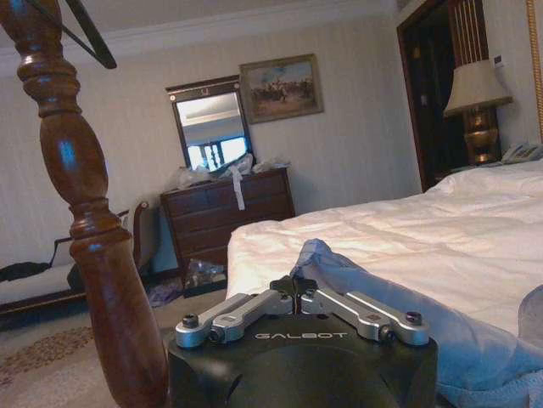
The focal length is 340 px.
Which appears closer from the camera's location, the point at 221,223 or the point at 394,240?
the point at 394,240

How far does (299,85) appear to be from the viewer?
351.4cm

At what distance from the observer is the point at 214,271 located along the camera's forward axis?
299.0 centimetres

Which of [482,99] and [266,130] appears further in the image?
[266,130]

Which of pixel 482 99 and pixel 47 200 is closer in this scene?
pixel 482 99

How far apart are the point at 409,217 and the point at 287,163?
6.579 ft

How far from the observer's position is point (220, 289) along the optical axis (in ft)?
9.234

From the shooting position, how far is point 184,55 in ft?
11.001

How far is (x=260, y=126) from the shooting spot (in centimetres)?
350.2

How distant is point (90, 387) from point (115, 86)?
273.8cm

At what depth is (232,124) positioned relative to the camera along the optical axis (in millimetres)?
3431

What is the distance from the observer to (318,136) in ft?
11.777

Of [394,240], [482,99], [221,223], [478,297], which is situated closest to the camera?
[478,297]

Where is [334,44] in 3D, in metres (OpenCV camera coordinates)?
(0.663, -1.740, 3.532)

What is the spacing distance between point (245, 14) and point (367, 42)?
1328 millimetres

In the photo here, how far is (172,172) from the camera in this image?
342.9cm

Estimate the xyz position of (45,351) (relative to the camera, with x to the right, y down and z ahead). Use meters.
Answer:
(-1.536, 0.967, 2.243)

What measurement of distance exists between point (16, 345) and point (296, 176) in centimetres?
278.5

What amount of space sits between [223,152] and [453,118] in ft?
7.931

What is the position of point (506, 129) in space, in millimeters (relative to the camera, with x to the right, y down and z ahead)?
(1750, -590, 2476)

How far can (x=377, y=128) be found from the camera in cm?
366.2

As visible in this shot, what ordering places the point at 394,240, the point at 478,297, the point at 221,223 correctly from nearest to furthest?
the point at 478,297
the point at 394,240
the point at 221,223

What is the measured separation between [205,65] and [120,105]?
37.40 inches
